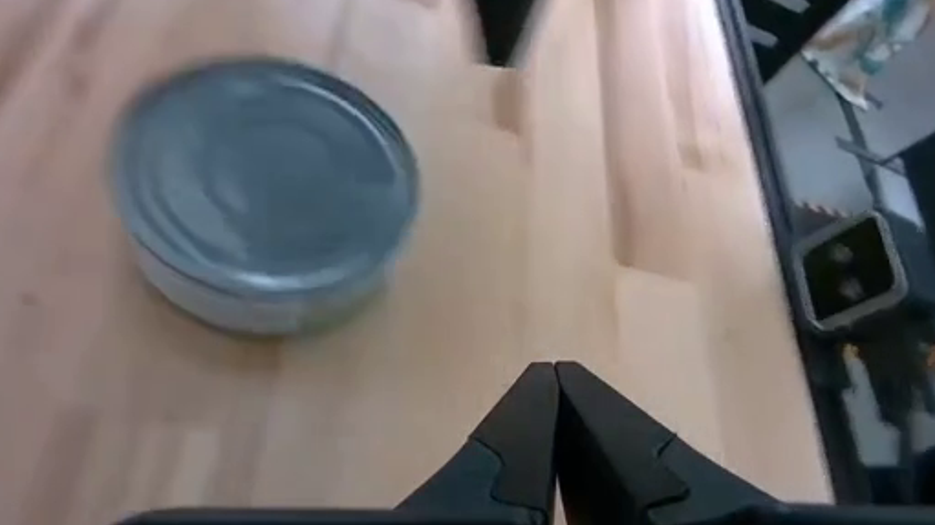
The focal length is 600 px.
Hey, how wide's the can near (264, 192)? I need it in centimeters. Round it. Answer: 8
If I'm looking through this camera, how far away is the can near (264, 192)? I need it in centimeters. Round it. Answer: 17
